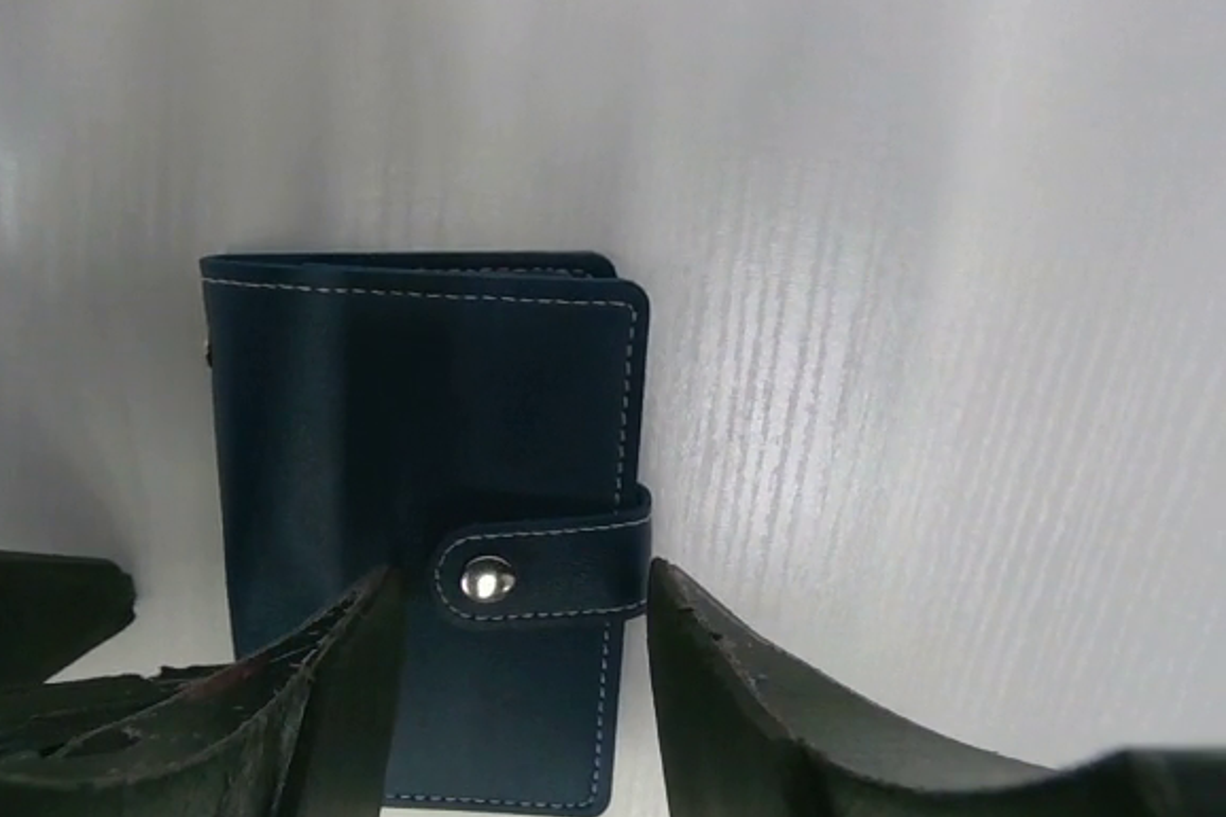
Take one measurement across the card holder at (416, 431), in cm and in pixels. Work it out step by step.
Real size ≈ 11.0 cm
Edge pixels: (425, 253), (425, 807)
Apparent size = 807 - 253 = 554 px
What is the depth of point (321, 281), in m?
0.14
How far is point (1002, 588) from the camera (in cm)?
17.0
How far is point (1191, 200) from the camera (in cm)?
14.8
